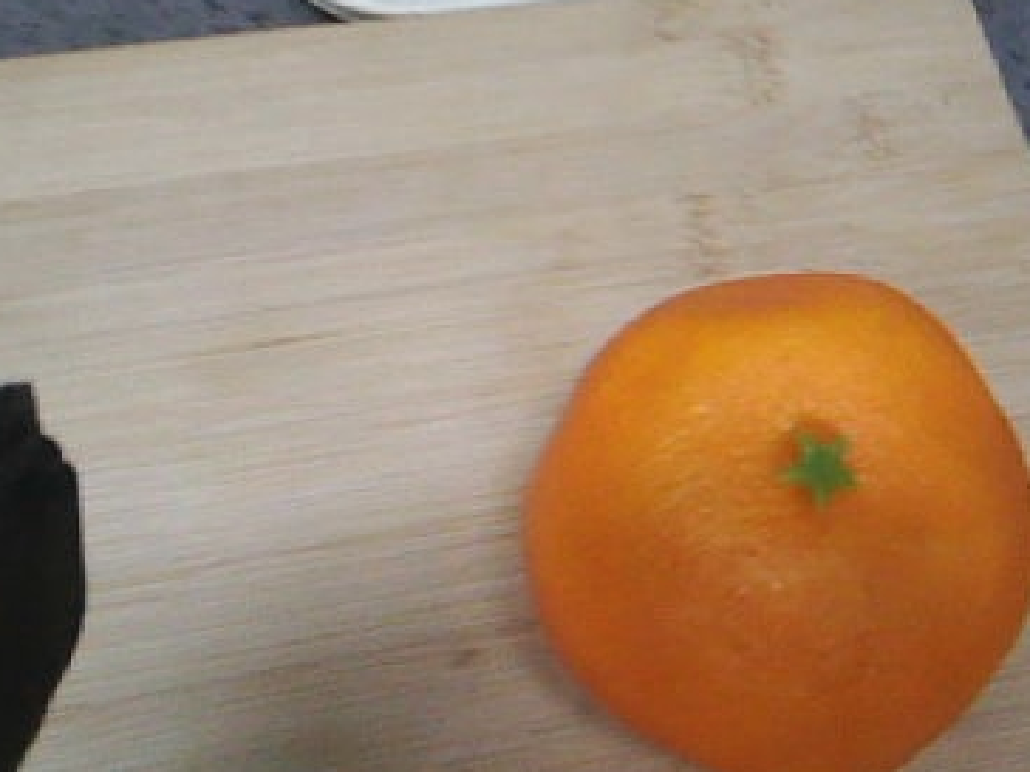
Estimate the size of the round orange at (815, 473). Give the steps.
Real size ~ 7.2 cm
Endpoints: (677, 750), (905, 294)
Size in pixels = sqrt((905 - 677)**2 + (750 - 294)**2) = 510 px
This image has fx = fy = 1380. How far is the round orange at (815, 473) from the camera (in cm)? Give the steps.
Distance from the camera = focal length * real size / size in pixels = 1380 * 7.2 / 510 = 19.5 cm
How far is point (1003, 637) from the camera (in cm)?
19.0
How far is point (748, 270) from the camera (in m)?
0.263
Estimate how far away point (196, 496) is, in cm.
23.6
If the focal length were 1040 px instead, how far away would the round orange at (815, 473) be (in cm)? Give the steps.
Distance from the camera = focal length * real size / size in pixels = 1040 * 7.2 / 510 = 14.7 cm
